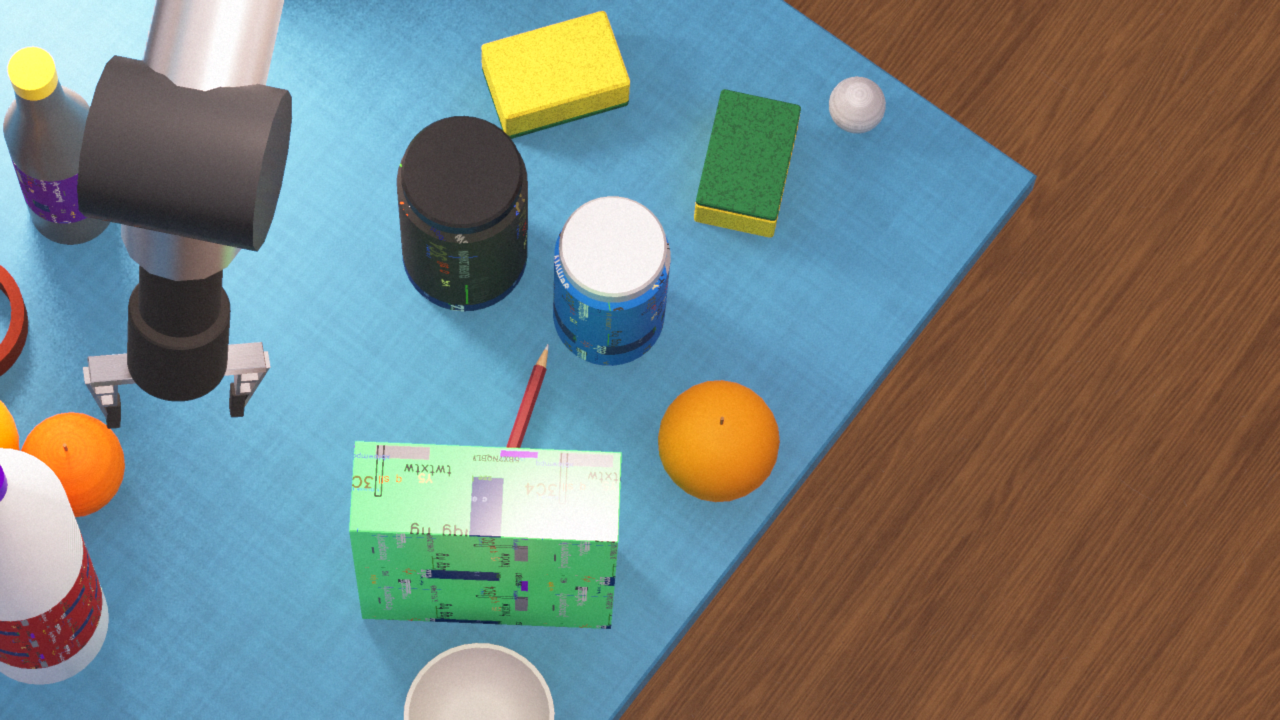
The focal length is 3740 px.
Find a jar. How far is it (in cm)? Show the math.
Pixel: (463, 213)
Opposite edges: (399, 213), (527, 213)
Span in pixels = 527 - 399 = 128 px
Actual span ~ 8.4 cm
Distance from the camera = focal length * actual span / span in pixels = 3740 * 8.4 / 128 = 245.4 cm
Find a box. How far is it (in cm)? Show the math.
Pixel: (485, 534)
Opposite edges: (349, 529), (617, 540)
Span in pixels = sqrt((617 - 349)**2 + (540 - 529)**2) = 268 px
Actual span ~ 16.6 cm
Distance from the camera = focal length * actual span / span in pixels = 3740 * 16.6 / 268 = 231.7 cm
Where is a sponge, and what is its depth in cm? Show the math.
Pixel: (555, 74)
Opposite edges: (490, 93), (620, 56)
Span in pixels = sqrt((620 - 490)**2 + (93 - 56)**2) = 135 px
Actual span ~ 9.5 cm
Distance from the camera = focal length * actual span / span in pixels = 3740 * 9.5 / 135 = 263.2 cm
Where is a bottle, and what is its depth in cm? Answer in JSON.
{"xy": [48, 147], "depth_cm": 244.0}
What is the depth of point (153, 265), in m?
2.042
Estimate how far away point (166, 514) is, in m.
2.521
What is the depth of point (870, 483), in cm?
341.8
